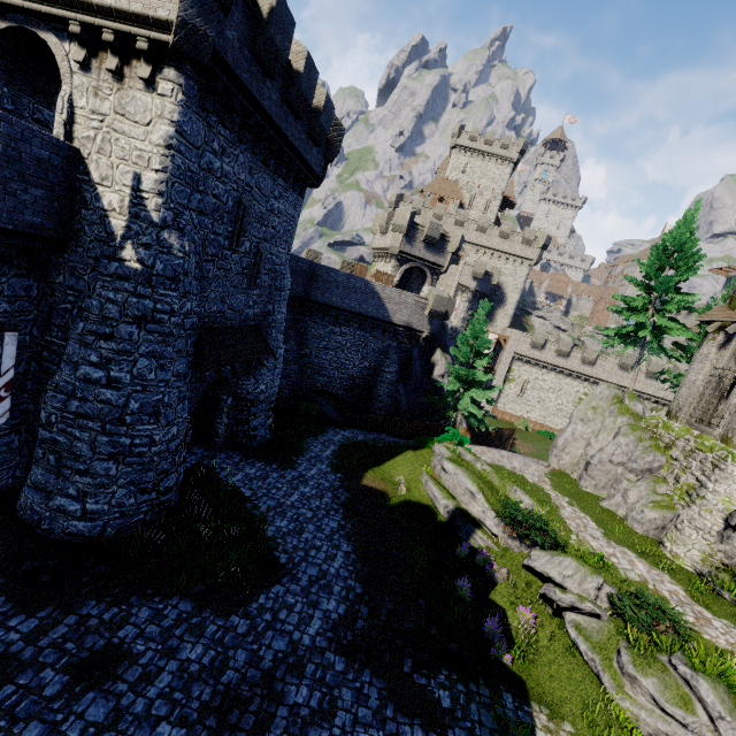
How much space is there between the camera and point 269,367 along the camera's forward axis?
19484 mm

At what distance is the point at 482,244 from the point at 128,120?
4556 centimetres

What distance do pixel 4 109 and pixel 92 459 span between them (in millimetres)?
11129

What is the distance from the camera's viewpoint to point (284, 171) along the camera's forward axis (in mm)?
16234

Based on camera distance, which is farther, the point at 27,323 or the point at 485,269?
the point at 485,269

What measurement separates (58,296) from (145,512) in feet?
24.0

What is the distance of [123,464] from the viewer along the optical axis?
11.3 meters

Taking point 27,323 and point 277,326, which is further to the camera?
point 277,326

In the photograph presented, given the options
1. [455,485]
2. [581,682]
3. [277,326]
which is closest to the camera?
[581,682]

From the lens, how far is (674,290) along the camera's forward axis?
25047 mm

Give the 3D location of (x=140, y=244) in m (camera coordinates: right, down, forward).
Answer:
(-6.49, -3.53, 10.52)

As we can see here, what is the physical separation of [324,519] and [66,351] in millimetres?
10856

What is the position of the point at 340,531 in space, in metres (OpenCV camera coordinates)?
(-1.09, 6.63, 14.88)

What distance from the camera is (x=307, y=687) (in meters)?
8.90

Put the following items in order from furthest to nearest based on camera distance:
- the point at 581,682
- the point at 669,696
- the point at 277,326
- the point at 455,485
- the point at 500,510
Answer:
the point at 277,326, the point at 455,485, the point at 500,510, the point at 581,682, the point at 669,696

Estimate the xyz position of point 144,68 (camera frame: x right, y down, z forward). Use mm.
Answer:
(-5869, -7861, 9656)

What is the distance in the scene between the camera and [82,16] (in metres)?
9.43

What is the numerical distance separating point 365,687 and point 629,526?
15.2 metres

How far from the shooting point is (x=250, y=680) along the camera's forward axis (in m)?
8.77

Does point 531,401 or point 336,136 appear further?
point 531,401

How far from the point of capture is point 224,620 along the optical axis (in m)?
10.0

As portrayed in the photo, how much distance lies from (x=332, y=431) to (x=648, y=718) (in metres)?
18.9

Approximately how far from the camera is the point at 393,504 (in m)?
18.3
